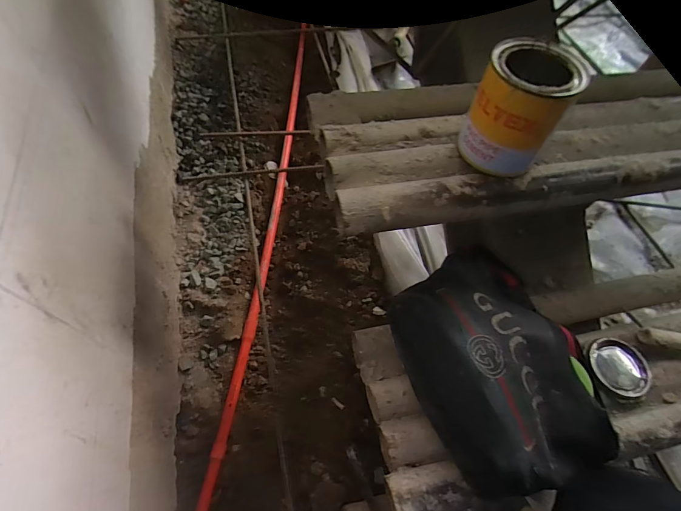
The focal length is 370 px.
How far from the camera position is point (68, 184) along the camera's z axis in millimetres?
429

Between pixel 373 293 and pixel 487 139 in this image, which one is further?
pixel 373 293

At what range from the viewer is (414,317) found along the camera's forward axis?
0.404m

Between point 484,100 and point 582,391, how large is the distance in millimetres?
304

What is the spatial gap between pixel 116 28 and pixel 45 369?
0.649 m

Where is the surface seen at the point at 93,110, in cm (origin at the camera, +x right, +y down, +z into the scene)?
(-35.1, -20.6, 52.7)

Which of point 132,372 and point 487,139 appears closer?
point 487,139

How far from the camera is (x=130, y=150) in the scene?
65.4 centimetres

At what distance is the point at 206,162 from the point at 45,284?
69.7 centimetres

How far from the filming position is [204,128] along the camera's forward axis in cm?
104.6

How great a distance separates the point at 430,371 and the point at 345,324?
35.5 cm

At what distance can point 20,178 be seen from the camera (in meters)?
0.348

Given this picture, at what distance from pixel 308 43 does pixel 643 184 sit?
118.5 centimetres

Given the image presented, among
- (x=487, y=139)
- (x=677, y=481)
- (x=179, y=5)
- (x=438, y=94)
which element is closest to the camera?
(x=487, y=139)

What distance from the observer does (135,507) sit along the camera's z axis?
1.485 ft

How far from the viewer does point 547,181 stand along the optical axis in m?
0.392

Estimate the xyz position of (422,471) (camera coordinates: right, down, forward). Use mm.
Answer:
(86, 226, 388)

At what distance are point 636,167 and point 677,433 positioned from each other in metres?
0.296

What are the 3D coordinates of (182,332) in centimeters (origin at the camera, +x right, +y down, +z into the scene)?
(-31.4, 15.3, 73.9)

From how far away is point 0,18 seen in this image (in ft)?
1.176

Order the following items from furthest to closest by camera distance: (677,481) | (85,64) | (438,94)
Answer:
(677,481), (85,64), (438,94)

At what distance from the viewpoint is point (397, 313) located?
424mm
